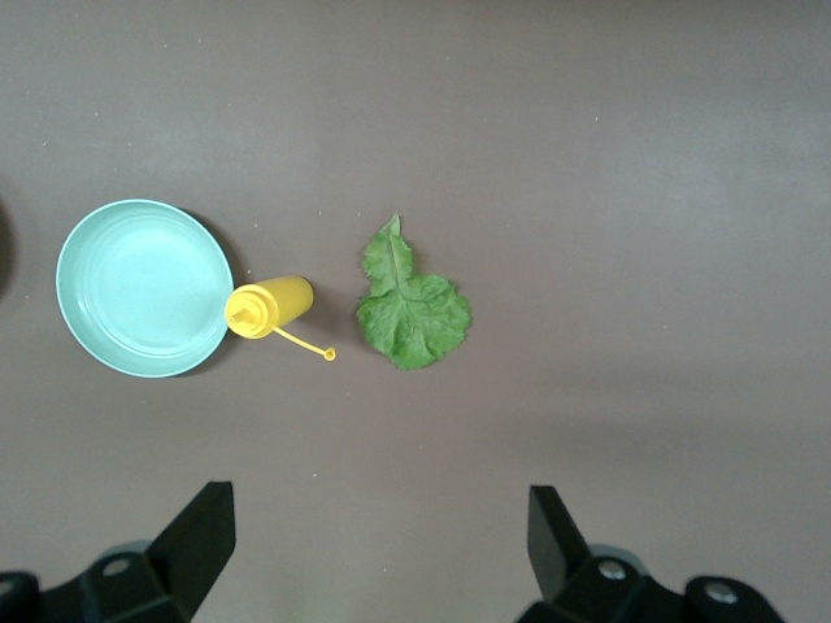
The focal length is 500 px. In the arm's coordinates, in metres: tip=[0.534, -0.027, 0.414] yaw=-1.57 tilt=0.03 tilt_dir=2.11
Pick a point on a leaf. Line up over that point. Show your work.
Leaf: at (413, 317)
Spot straight below the gripper: (414, 319)
Gap right in the picture ≈ -0.002 m
Gap up in the picture ≈ 0.002 m
Picture right, in the arm's axes = (cos(yaw), sin(yaw)) = (cos(-1.57), sin(-1.57)) = (0.001, -1.000)
Picture up, in the arm's axes = (-sin(yaw), cos(yaw)) = (1.000, 0.001)
Move = gap right × picture right + gap up × picture up = -0.002 × (0.001, -1.000) + 0.002 × (1.000, 0.001) = (0.002, 0.002) m
Target = tip + move = (0.534, -0.027) + (0.002, 0.002) = (0.536, -0.025) m
Distance to move = √(0.002² + 0.002²) = 0.003 m
Lined up already (within 0.02 m)? 0.003 < 0.02, so yes
